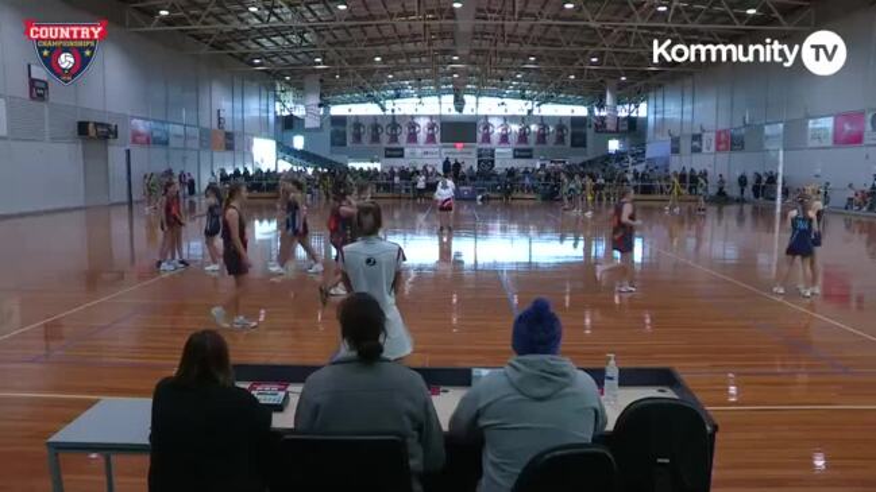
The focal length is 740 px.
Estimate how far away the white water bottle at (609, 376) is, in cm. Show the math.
Opposite edges: (613, 353), (609, 406)
Physical size ≈ 24.3 cm
Size in the image = sqrt((613 - 609)^2 + (406 - 353)^2) = 53 px
Distance = focal length * physical size / size in the image = 740 * 24.3 / 53 = 339.3 cm
